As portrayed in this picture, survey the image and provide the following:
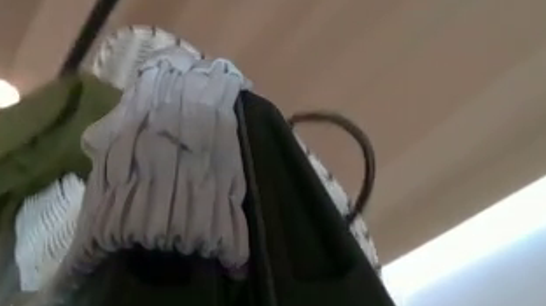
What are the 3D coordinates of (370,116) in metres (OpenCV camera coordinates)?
(0.165, -0.065, 1.029)

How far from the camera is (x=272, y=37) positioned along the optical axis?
0.91 m

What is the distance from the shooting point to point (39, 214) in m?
0.49

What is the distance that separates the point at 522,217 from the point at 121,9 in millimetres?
797

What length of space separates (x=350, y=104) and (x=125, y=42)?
0.46 m

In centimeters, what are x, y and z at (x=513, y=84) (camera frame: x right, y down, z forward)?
(37.7, -11.0, 97.4)

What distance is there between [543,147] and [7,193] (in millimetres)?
911

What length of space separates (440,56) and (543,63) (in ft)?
0.50

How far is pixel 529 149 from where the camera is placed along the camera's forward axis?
1.08m

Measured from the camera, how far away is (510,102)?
100.3cm

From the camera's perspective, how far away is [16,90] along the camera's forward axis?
1.00m

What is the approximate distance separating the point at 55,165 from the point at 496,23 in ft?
2.26

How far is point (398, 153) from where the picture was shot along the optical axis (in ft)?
3.60

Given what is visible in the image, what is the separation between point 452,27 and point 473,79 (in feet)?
0.37

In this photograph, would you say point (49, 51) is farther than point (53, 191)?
Yes

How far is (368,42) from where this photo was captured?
0.92 metres

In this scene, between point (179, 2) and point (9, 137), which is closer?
point (9, 137)

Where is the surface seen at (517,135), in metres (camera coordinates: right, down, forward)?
(0.412, -0.032, 1.056)

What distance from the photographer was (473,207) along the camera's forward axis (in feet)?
3.89

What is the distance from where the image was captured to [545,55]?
93.1 cm
